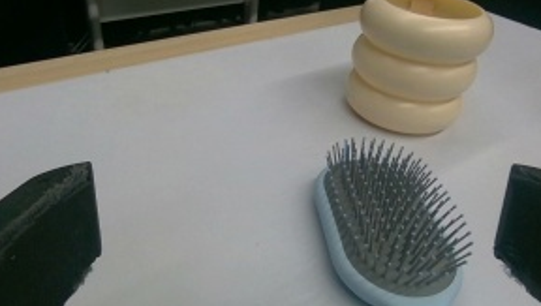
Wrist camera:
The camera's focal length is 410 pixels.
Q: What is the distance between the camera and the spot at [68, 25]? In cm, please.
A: 154.7 cm
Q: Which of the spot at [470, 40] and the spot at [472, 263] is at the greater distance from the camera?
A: The spot at [470, 40]
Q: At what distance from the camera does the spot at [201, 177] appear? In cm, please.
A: 28.6 cm
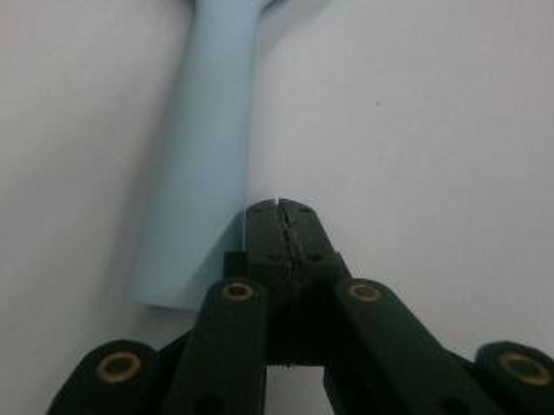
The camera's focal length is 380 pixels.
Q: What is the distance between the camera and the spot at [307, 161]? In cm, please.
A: 13.3 cm
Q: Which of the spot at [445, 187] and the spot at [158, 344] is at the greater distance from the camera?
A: The spot at [445, 187]
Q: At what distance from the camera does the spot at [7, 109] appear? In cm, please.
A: 12.1 cm
